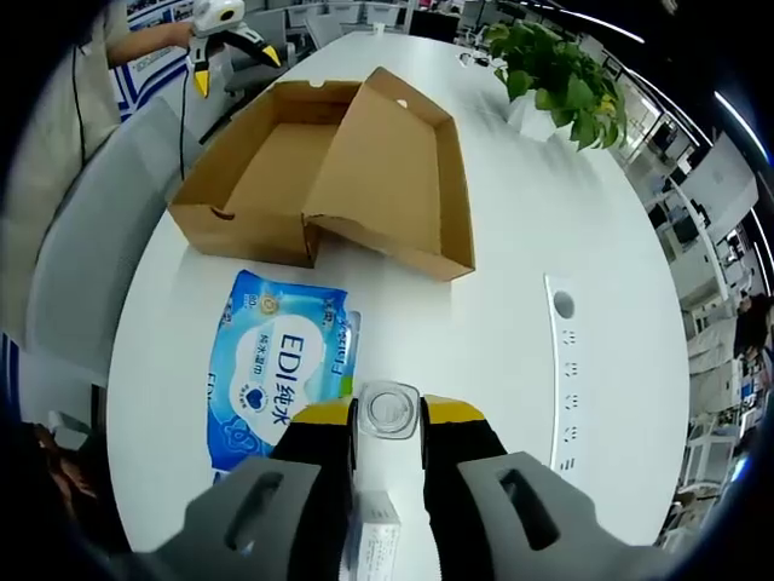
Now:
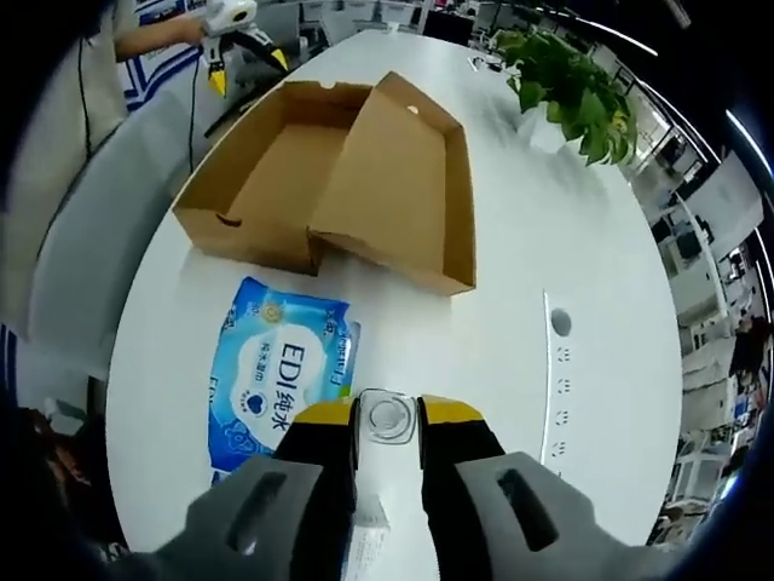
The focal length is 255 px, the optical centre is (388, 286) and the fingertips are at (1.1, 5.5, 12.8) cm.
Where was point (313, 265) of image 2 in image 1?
[310, 257]
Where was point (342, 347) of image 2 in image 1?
[343, 335]
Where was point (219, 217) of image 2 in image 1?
[213, 210]
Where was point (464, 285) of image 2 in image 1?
[464, 267]
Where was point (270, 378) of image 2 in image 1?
[269, 370]
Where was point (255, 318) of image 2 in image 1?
[252, 311]
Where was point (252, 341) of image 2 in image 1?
[249, 334]
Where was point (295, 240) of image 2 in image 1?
[291, 230]
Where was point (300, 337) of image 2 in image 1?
[299, 327]
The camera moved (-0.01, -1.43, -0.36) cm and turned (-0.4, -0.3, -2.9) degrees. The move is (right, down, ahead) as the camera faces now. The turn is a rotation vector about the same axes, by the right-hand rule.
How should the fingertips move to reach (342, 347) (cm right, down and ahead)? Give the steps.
Match in image 1: (343, 335)
Lens distortion: too large to triangulate
Depth by eye ≈ 20.4 cm
Right of the camera ≈ -3.8 cm
Down from the camera ≈ 5.1 cm
From the fingertips = (right, down, depth) − fingertips = (-3.8, 5.1, 20.4) − (1.1, 5.5, 12.8) = (-4.9, -0.4, 7.6) cm
Would closing now pinch that exact spot? no
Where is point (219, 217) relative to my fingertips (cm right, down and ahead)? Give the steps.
Match in image 1: (213, 210)
Lens distortion: too large to triangulate
Depth by eye ≈ 18.1 cm
Right of the camera ≈ -14.7 cm
Down from the camera ≈ -6.0 cm
From the fingertips = (right, down, depth) − fingertips = (-14.7, -6.0, 18.1) − (1.1, 5.5, 12.8) = (-15.8, -11.5, 5.3) cm
Would closing now pinch that exact spot? no
